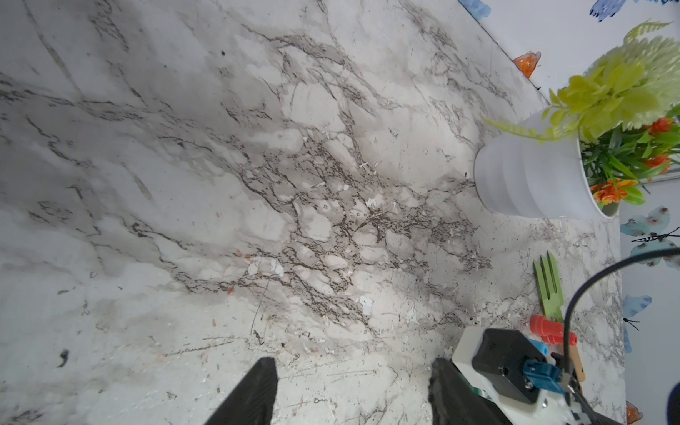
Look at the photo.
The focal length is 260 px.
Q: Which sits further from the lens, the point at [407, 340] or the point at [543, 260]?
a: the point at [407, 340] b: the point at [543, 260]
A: b
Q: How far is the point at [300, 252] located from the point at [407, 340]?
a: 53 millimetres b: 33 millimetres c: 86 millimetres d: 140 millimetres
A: d
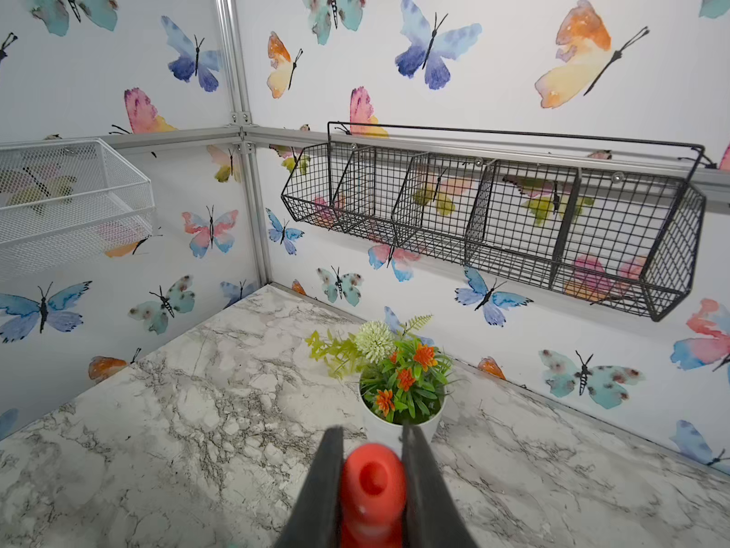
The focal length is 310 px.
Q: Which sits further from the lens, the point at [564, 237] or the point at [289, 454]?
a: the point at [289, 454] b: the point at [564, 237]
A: a
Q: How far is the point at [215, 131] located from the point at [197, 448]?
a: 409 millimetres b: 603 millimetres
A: b
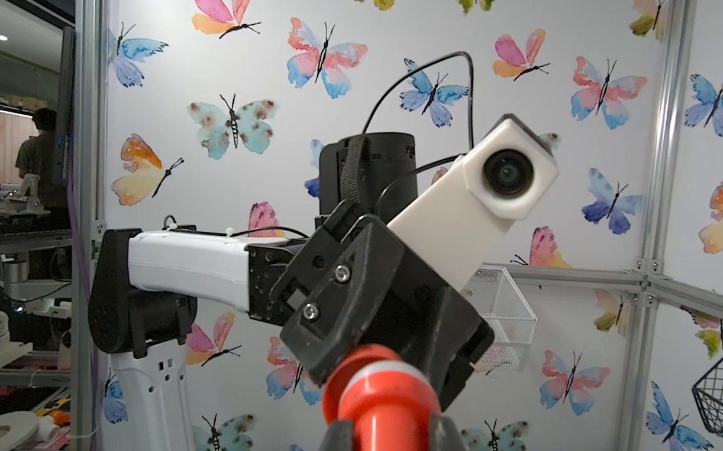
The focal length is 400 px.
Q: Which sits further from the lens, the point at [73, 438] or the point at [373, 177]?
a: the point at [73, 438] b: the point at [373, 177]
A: a
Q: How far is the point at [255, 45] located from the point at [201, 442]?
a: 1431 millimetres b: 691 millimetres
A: b
